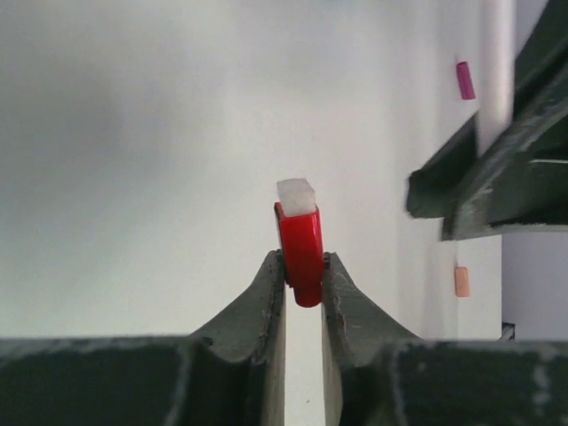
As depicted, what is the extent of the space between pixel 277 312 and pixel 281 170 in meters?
0.131

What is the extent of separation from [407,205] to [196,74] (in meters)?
0.104

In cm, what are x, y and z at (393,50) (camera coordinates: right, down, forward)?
(8.3, -12.4, 31.3)

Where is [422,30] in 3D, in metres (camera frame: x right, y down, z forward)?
(0.121, -0.158, 0.355)

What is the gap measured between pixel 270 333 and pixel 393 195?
0.821ft

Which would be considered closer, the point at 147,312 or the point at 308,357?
the point at 147,312

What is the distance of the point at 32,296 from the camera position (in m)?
0.133

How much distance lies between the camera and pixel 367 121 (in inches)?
11.21

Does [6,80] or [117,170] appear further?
[117,170]

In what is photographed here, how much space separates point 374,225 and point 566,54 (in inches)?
6.92

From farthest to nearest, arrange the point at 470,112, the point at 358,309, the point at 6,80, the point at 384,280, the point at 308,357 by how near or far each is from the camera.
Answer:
the point at 470,112
the point at 384,280
the point at 308,357
the point at 6,80
the point at 358,309

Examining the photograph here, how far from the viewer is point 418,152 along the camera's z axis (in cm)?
35.0

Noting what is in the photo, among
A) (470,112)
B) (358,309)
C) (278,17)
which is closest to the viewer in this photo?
(358,309)

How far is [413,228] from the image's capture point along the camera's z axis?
0.341 meters

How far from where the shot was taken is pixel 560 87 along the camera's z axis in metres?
0.122

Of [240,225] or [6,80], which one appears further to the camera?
[240,225]

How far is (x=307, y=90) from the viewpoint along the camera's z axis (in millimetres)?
234

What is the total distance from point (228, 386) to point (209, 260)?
0.138 m

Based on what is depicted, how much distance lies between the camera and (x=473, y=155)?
5.16 inches

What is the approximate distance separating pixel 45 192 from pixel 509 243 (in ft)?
2.087

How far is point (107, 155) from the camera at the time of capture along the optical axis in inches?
5.88

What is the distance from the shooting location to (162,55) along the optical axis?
0.544 feet

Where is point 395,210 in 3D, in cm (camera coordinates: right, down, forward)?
(8.5, -0.2, 31.6)
